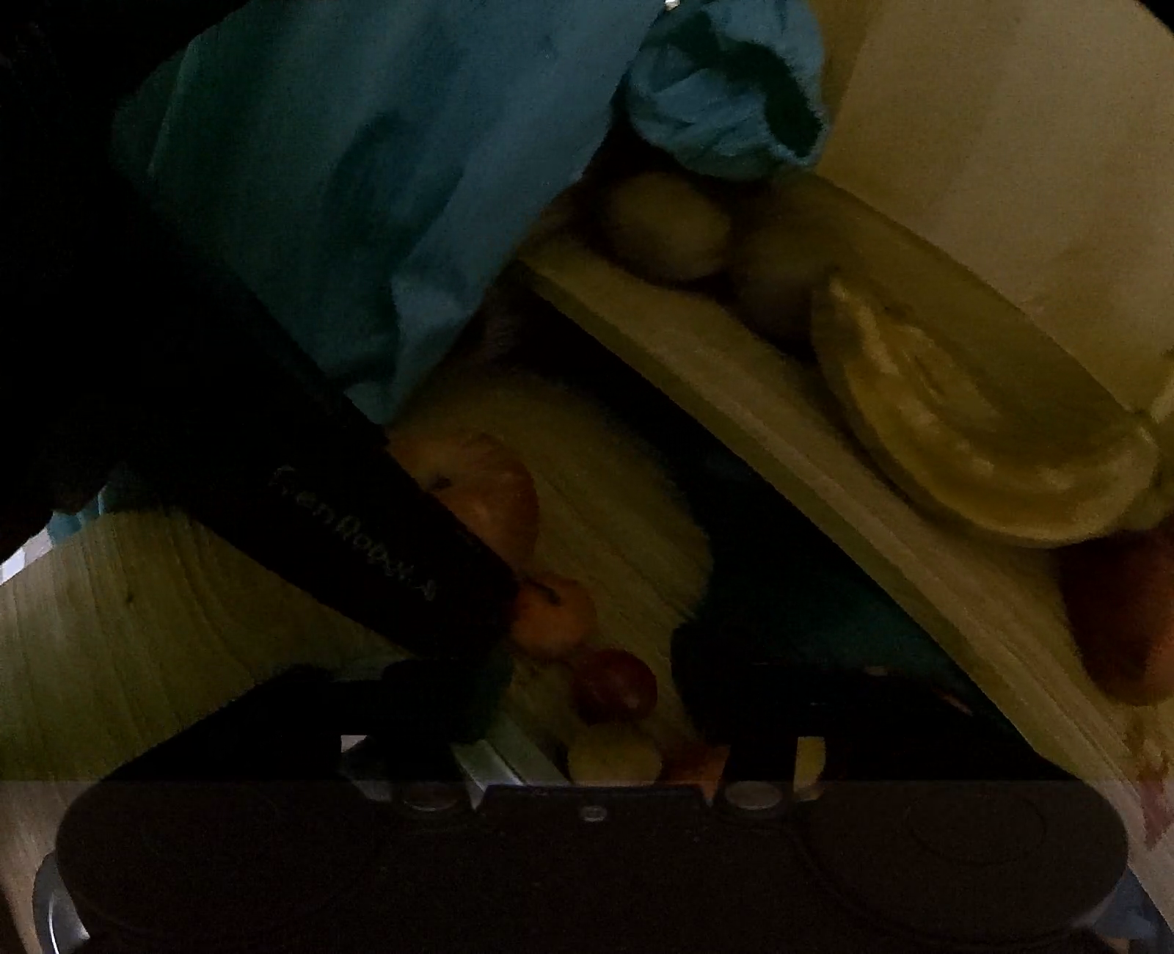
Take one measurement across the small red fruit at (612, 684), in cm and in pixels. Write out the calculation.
Actual size: about 2.9 cm
Edges: (569, 687), (656, 682)
Size in the image = sqrt((656 - 569)^2 + (687 - 682)^2) = 87 px
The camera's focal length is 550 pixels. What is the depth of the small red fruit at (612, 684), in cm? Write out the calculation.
Depth = focal length * actual size / size in the image = 550 * 2.9 / 87 = 18.3 cm
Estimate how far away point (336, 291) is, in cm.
19.9
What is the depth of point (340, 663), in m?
0.172
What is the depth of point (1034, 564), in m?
0.166
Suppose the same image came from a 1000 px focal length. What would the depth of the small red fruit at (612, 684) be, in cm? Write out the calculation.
Depth = focal length * actual size / size in the image = 1000 * 2.9 / 87 = 33.3 cm
